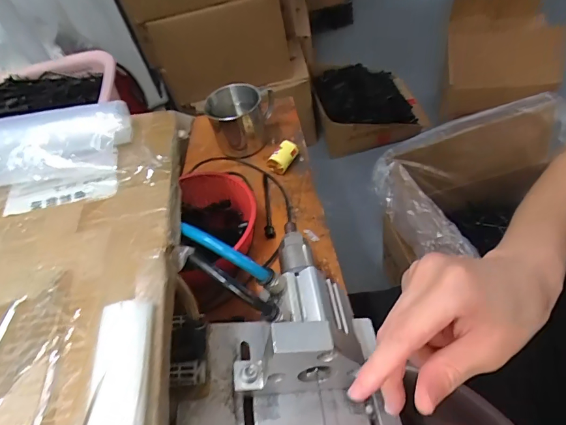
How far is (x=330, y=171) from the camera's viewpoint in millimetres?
1650

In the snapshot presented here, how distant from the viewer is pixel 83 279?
248mm

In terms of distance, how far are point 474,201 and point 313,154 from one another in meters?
0.729

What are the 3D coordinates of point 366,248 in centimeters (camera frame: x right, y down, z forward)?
(31.6, 13.8, 150.5)

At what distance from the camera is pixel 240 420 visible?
26.8 centimetres

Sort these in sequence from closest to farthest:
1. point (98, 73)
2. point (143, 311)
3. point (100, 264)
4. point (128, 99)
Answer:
point (143, 311) → point (100, 264) → point (98, 73) → point (128, 99)

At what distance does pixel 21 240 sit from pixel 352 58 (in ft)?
6.826

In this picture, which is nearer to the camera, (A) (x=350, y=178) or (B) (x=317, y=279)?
(B) (x=317, y=279)

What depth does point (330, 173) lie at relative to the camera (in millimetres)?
1660

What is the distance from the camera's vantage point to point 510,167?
0.942m

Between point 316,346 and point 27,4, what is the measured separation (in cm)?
185.0

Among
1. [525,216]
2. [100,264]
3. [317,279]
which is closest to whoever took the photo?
[100,264]

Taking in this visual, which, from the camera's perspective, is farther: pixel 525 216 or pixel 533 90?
pixel 533 90

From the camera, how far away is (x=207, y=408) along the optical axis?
10.74 inches

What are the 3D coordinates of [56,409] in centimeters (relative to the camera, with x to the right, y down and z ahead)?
(-11.3, 9.8, 19.7)

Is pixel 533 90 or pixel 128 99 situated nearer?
pixel 533 90

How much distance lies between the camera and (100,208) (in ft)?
0.945

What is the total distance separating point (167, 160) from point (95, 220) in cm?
7.2

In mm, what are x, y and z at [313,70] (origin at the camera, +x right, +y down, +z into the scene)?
(127, -582, 1622)

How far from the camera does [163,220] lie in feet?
0.891

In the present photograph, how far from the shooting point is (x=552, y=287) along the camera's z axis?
23.9 cm

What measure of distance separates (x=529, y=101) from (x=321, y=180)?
0.910 meters

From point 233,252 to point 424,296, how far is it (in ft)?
0.409
